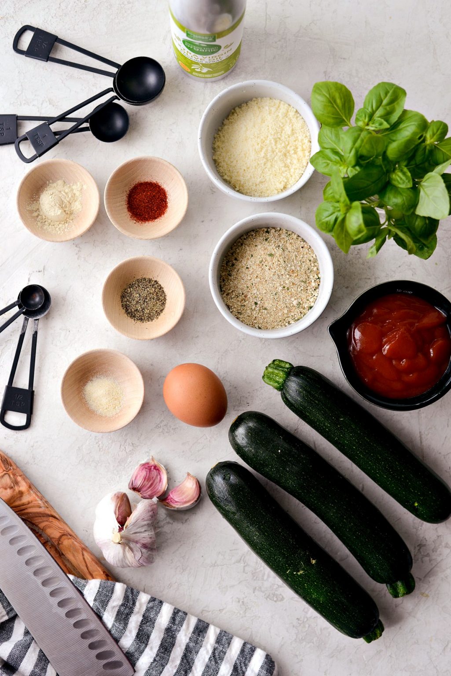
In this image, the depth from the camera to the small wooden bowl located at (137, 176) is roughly sixty-five centimetres.
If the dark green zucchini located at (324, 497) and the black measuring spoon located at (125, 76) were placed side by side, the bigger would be the dark green zucchini.
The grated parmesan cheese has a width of eight centimetres.
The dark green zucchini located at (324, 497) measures four centimetres across.
